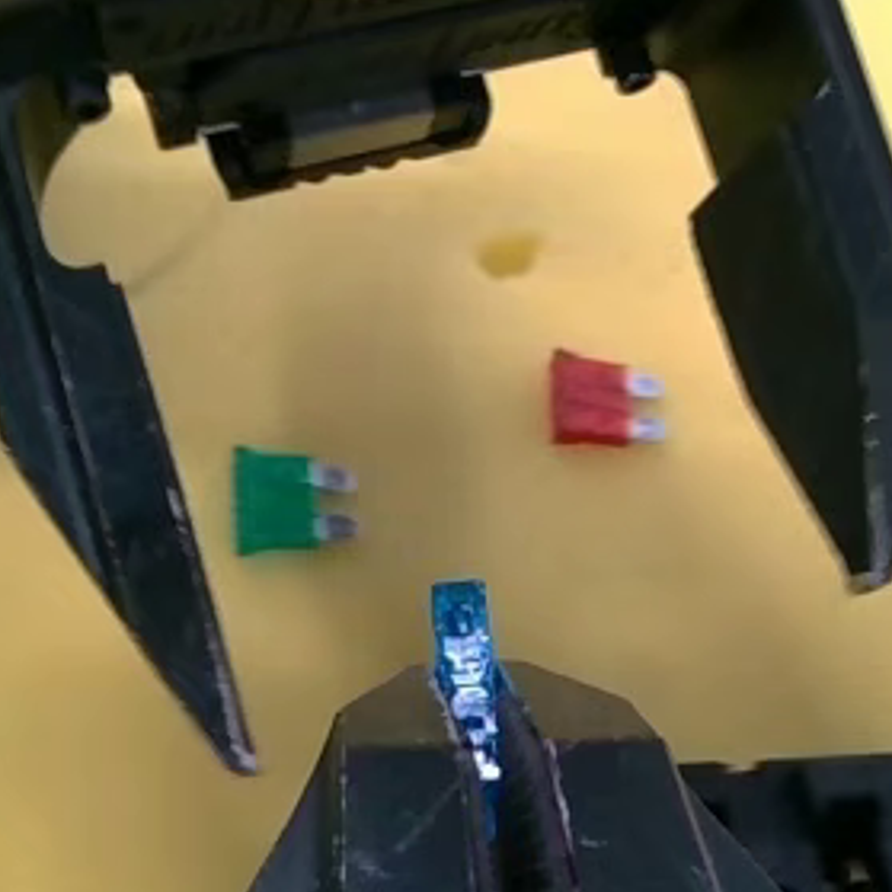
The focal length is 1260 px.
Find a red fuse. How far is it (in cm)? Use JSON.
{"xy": [596, 394], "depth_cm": 20.8}
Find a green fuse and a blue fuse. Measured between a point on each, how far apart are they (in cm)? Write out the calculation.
Green fuse: at (276, 484), depth ≈ 19.5 cm
Blue fuse: at (468, 672), depth ≈ 10.1 cm
Gap across the image ≈ 3.3 cm
Depth gap = 19.5 − 10.1 = 9.4 cm
Total distance = √(gap across the image² + depth gap²) = √(3.3² + 9.4²) = 10.0 cm
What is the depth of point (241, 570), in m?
0.19
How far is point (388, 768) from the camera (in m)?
0.08
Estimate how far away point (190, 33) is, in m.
0.14
